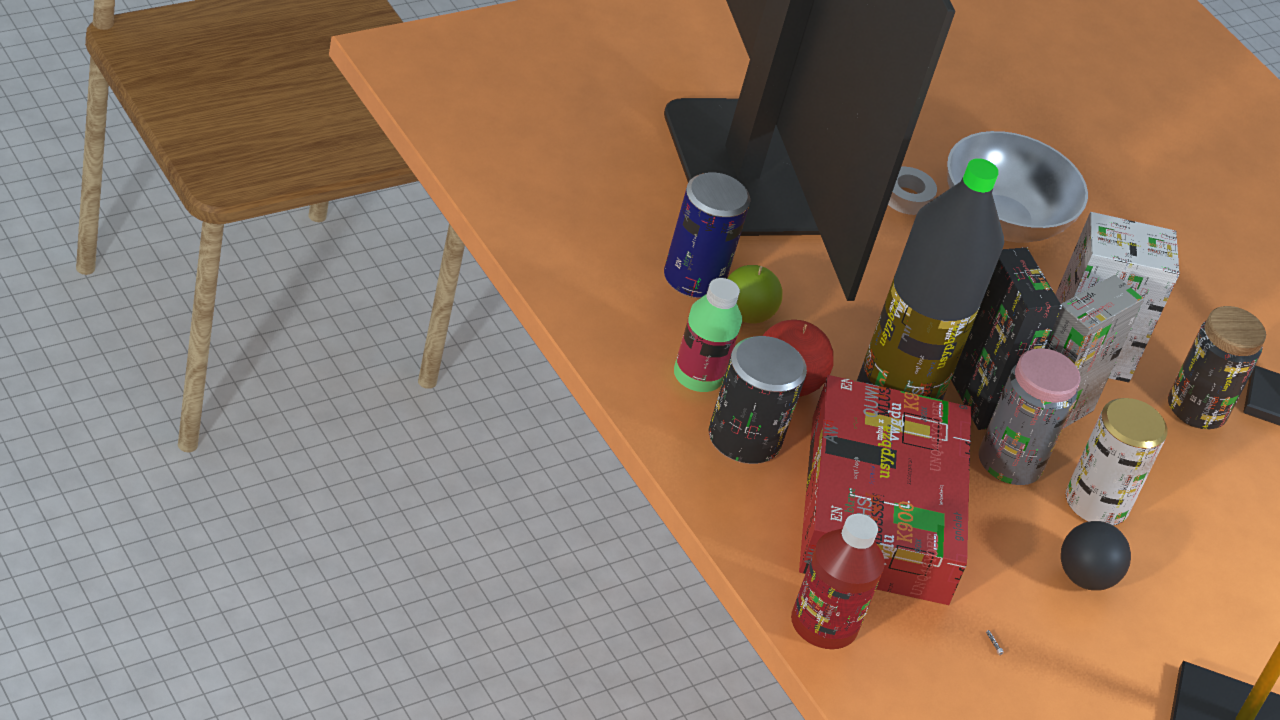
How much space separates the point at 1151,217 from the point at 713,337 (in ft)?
2.16

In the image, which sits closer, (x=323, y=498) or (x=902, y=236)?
(x=902, y=236)

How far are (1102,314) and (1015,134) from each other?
1.362 ft

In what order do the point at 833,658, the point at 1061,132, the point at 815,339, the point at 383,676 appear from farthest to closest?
1. the point at 383,676
2. the point at 1061,132
3. the point at 815,339
4. the point at 833,658

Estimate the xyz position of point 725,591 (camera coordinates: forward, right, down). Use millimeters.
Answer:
(2455, 80, 216)

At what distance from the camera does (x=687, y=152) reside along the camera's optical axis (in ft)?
9.42

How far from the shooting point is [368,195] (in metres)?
4.15

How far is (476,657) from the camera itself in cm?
353.1

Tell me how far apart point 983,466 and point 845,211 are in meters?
0.29

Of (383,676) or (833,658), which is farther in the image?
(383,676)

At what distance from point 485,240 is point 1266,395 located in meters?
0.83

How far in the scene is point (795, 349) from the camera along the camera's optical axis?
2530 millimetres

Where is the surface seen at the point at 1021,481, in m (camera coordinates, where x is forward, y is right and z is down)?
(2.606, 0.378, 0.120)

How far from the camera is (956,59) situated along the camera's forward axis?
3110mm

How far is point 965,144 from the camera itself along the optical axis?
9.560 feet

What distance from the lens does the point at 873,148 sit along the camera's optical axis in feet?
8.39

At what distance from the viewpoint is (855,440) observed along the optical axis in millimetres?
2527
